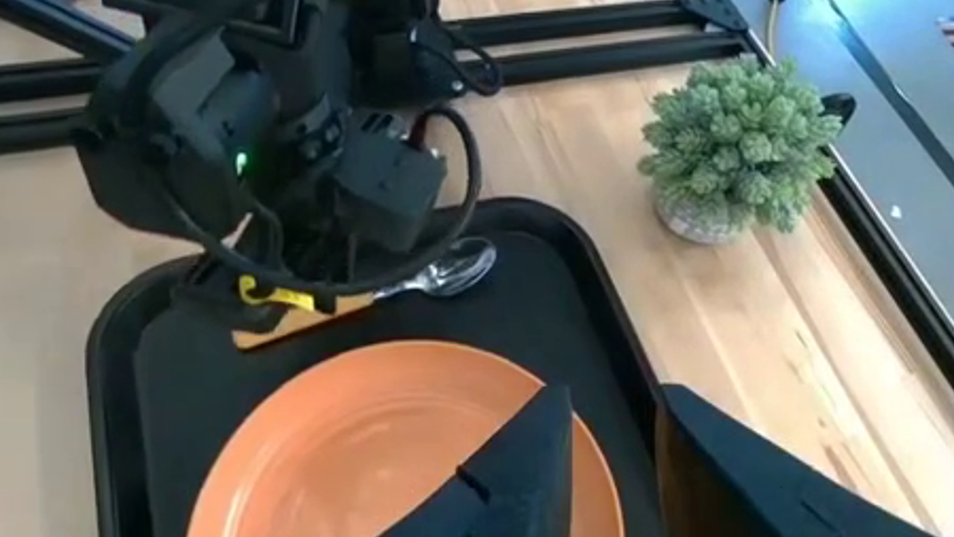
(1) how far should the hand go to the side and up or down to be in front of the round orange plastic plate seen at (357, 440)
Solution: The move is 14.1 cm to the left and 19.1 cm down.
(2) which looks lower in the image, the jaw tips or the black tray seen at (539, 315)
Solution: The jaw tips are lower in the image.
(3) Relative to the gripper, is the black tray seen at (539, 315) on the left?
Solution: yes
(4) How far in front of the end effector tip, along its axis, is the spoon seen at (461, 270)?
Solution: Something like 40.3 cm.
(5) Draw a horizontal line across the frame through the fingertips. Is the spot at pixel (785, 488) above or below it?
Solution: In the frame, the spot at pixel (785, 488) is below the fingertips.
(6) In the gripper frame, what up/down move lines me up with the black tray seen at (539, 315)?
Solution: The up/down offset of the black tray seen at (539, 315) from the tool axis, in the gripper's own frame, is 14.5 cm down.
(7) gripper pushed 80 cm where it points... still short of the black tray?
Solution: no
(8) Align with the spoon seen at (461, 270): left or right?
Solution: I'm going with left.
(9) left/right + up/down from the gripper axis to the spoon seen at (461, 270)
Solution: The alignment correction needed for the spoon seen at (461, 270) in the gripper's frame is 8.4 cm to the left and 11.2 cm down.
